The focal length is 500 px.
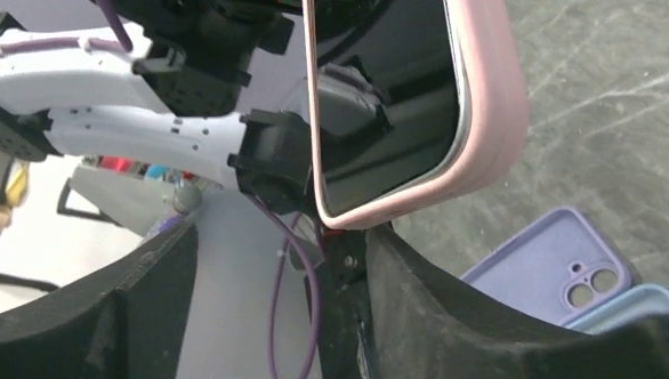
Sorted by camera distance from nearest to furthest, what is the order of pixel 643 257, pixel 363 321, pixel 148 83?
pixel 643 257 < pixel 148 83 < pixel 363 321

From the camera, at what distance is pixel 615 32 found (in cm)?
40.3

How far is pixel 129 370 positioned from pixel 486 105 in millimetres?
80

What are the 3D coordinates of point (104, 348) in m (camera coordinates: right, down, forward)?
(-0.038, 0.026, 0.080)

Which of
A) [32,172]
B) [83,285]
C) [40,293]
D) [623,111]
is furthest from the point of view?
[32,172]

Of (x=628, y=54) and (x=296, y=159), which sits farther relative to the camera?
(x=296, y=159)

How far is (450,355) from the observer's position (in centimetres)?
6.6

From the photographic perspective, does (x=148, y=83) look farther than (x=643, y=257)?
Yes

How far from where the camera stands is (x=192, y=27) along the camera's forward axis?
30.3 centimetres

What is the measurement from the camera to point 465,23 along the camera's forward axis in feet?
0.276

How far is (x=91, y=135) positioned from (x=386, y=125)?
0.423 m

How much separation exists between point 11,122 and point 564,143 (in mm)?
477

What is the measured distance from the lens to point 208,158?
45.7cm

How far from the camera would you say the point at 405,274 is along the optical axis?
10.2 centimetres

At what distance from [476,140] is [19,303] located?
2.818 metres

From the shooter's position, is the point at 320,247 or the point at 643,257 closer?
the point at 643,257

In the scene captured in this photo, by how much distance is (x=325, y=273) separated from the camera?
538 millimetres

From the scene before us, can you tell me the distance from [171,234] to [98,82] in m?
0.292

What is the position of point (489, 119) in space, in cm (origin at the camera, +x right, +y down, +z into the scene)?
(2.5, -1.2, 8.3)

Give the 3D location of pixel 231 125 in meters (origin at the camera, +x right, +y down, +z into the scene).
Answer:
(-0.098, -0.061, 0.462)

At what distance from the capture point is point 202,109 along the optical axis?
14.04 inches

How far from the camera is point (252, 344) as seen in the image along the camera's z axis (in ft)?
1.939

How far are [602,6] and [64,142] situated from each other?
502mm
